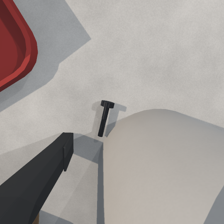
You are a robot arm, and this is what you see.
Estimate the camera's range to the mug near (171, 172).
=> I'd estimate 5.3 centimetres.
distance camera the point at (139, 98)
=> 12.9 centimetres or so.
The point at (134, 168) and the bolt near (104, 116): which of them is farther from the lens?
=> The bolt near (104, 116), it's more distant.
Let me know the depth of the point at (154, 20).
=> Estimated at 11.9 centimetres.
